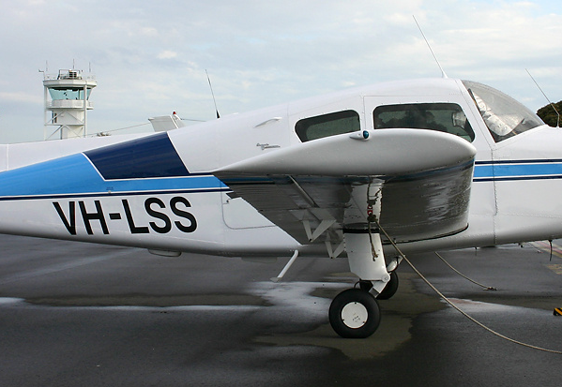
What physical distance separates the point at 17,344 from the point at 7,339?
9.6 inches

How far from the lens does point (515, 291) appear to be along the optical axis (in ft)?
26.8

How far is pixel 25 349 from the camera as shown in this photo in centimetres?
547

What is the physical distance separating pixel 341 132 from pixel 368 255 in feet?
3.99

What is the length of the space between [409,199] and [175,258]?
318 inches

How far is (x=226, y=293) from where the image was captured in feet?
26.9

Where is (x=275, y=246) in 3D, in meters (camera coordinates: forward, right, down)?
(6.28, -0.06, 0.55)

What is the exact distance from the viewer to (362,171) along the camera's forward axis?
161 inches

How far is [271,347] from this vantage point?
5.49 metres

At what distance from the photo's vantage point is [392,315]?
683 cm

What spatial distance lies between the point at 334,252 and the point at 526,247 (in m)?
9.59

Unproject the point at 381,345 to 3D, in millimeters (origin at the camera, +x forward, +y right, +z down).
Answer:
(5542, 893, 1358)

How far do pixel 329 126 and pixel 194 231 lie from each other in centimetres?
175

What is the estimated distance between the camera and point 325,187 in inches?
185

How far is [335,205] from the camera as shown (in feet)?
16.7

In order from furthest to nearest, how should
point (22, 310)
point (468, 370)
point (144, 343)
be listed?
point (22, 310) > point (144, 343) > point (468, 370)

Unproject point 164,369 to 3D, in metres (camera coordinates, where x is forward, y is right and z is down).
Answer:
(4.85, -0.93, 1.40)

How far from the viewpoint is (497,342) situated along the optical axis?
18.2 ft

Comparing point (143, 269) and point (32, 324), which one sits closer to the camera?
point (32, 324)

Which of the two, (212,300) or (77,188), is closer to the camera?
(77,188)

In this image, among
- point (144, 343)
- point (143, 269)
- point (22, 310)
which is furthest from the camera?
point (143, 269)

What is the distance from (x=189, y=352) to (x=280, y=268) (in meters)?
5.71

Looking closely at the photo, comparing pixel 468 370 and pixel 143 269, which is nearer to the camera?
pixel 468 370
